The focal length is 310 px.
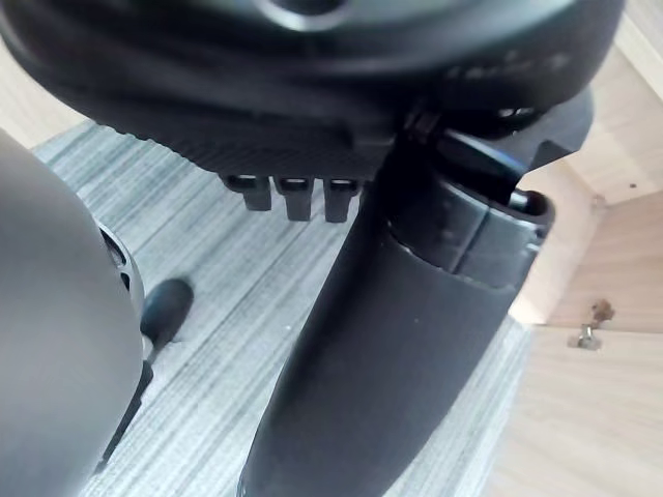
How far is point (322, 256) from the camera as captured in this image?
61.3 centimetres

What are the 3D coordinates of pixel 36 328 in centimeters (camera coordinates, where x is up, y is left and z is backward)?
(-2.0, 9.7, -9.7)

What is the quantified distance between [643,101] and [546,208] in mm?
762

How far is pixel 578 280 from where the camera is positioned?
66.0cm

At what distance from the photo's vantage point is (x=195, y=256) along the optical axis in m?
0.550

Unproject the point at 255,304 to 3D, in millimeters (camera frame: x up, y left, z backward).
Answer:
(-71, 164, -568)

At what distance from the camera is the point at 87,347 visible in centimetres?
11.4

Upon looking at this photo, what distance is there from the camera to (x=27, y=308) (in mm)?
95

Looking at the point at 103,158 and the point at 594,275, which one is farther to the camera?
the point at 594,275

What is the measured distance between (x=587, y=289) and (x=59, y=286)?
78.5 cm

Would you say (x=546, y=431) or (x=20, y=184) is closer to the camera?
(x=20, y=184)

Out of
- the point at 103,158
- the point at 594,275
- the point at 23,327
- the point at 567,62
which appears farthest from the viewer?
the point at 594,275

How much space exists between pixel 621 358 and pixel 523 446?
22.5 centimetres

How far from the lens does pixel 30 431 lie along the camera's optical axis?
9.4 centimetres

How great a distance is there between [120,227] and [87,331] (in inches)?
19.92

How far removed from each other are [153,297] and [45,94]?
312 millimetres

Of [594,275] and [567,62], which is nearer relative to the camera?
[567,62]

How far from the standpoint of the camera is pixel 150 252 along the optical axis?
0.532 m

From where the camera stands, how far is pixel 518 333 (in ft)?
2.356

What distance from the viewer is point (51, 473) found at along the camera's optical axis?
0.102 metres

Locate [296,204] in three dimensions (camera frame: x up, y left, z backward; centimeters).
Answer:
(2.9, 2.3, -14.5)

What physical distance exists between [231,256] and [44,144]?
344mm

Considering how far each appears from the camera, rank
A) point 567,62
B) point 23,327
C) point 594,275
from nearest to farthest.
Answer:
point 567,62, point 23,327, point 594,275
